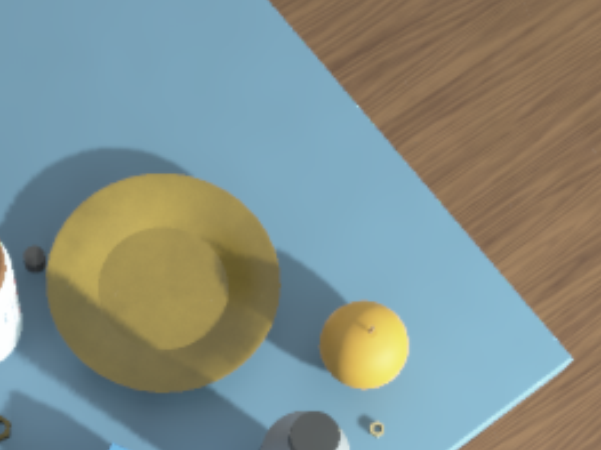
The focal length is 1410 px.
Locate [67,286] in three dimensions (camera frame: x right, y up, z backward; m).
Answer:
(-0.167, -0.044, -1.004)

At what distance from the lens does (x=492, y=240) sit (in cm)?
204.0

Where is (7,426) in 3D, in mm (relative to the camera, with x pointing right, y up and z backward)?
(-203, -140, -965)

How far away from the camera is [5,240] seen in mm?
1027

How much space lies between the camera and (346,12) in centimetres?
216.0

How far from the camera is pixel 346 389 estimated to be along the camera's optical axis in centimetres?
101.4

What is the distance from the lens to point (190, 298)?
3.355ft

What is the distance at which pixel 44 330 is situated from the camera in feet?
3.29

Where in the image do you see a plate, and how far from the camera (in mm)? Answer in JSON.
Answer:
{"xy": [163, 282], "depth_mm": 1025}

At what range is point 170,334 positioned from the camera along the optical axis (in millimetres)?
1010

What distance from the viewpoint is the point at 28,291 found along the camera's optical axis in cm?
101.4
